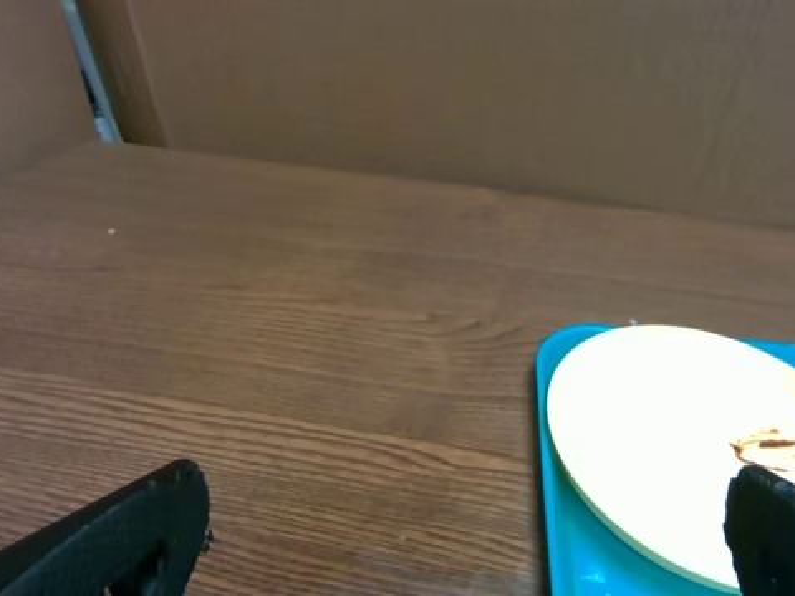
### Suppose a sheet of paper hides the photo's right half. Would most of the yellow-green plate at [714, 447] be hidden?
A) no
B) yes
B) yes

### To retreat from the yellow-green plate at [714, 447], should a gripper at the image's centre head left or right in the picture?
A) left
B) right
A) left

